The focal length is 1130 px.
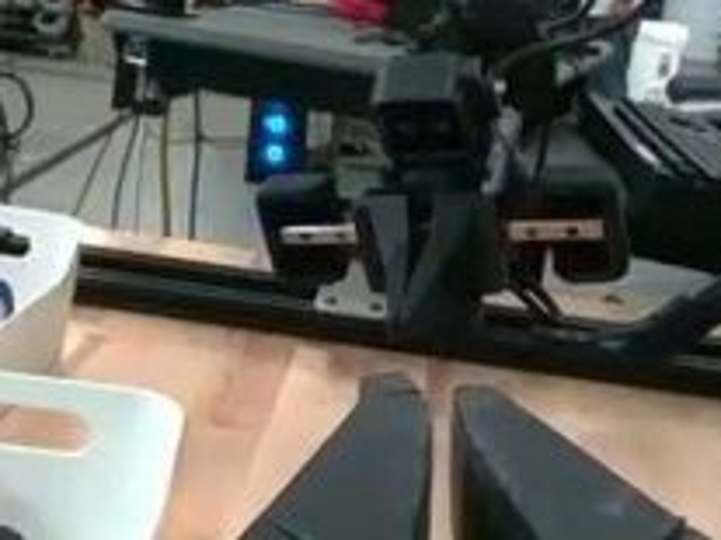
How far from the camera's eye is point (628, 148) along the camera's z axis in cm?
94.5

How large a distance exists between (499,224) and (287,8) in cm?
73.1

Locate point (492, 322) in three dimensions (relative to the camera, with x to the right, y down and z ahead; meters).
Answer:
(0.087, 0.034, 0.753)

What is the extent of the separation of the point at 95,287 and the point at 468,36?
31.3cm

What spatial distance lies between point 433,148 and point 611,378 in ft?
0.79

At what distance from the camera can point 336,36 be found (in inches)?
43.63

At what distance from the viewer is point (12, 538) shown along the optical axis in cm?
43.4

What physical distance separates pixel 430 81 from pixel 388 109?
0.02m

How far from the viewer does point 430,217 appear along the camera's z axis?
561 mm

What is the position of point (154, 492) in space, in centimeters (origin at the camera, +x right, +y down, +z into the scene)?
(-7.6, 8.2, 41.9)

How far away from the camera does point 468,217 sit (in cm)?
54.6

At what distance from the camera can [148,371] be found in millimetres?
651

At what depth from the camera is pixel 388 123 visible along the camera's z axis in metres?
0.55

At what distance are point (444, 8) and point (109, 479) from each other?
0.958 feet

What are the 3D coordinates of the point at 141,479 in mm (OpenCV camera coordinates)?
(-88, 83, 454)

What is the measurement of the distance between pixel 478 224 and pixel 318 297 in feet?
0.72

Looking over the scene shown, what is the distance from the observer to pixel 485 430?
0.10 m

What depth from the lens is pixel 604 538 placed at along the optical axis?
0.07 meters
